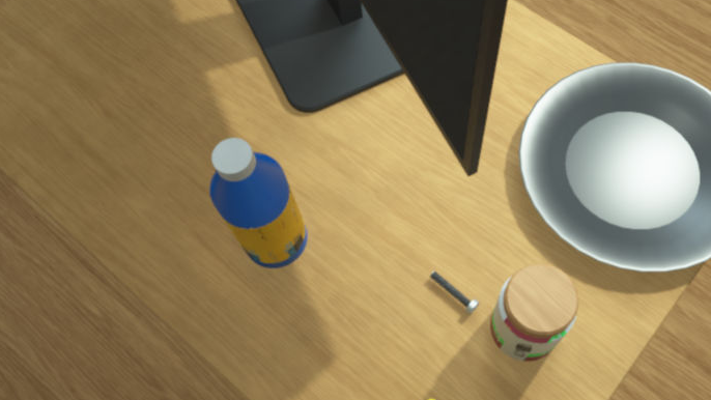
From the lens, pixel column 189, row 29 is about 31 inches away.
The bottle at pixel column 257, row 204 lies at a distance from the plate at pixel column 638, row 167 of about 15 inches.
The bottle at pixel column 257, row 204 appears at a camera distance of 21 inches.
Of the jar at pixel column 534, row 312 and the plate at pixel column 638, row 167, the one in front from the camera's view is the jar.
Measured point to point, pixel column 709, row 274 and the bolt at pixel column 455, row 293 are 43 inches apart.
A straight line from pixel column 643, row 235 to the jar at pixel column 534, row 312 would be 7 inches long.
